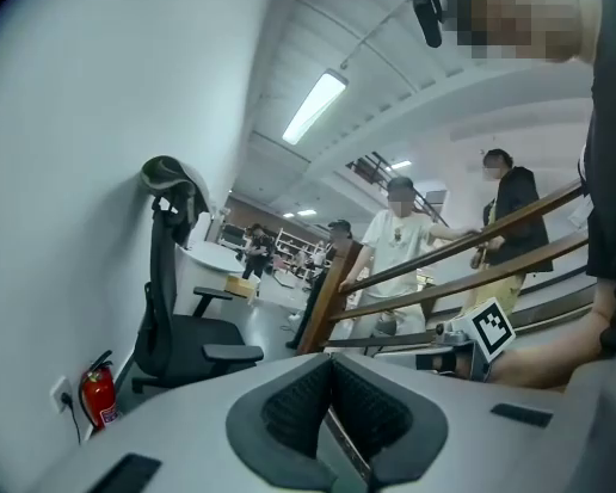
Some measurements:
pixel (193,124) camera range (meters) = 0.89
pixel (166,306)–the stairs at (371,170) distance (meters) = 4.51
Euclidean pixel (185,252)–pixel (466,318) (meters) = 1.66
pixel (166,306) camera depth (meters) = 0.56
